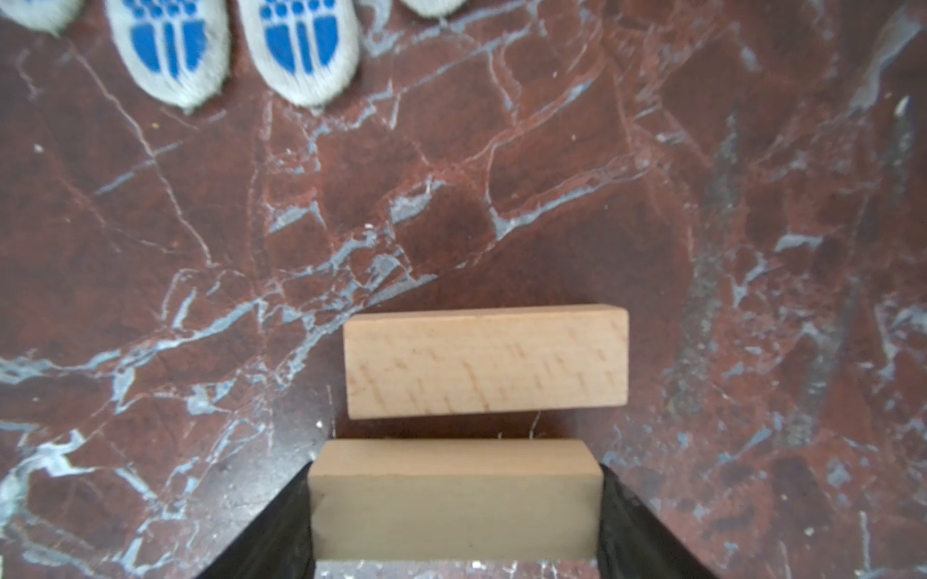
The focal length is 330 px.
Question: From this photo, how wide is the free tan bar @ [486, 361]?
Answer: Looks like 2.6 cm.

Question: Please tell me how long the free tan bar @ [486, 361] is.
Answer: around 7.5 cm

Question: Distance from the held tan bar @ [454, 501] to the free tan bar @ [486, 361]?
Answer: approx 3.3 cm

